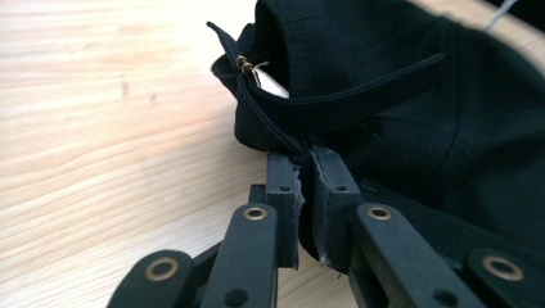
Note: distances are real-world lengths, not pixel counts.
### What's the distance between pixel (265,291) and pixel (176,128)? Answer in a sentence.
The straight-line distance between pixel (265,291) and pixel (176,128) is 19.5 centimetres.

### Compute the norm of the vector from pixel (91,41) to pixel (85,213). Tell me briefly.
Straight-line distance, pixel (91,41) to pixel (85,213): 19.3 centimetres.

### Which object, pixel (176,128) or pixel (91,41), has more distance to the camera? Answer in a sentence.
Of pixel (176,128) and pixel (91,41), the one with the larger depth is pixel (91,41).

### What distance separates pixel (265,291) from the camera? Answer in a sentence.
The z-distance from the camera to pixel (265,291) is 4.8 centimetres.

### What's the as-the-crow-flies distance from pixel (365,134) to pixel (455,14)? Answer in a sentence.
Measured point to point, pixel (365,134) and pixel (455,14) are 49.3 centimetres apart.

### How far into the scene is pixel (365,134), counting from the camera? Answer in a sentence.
The distance between the lens and pixel (365,134) is 13.1 centimetres.

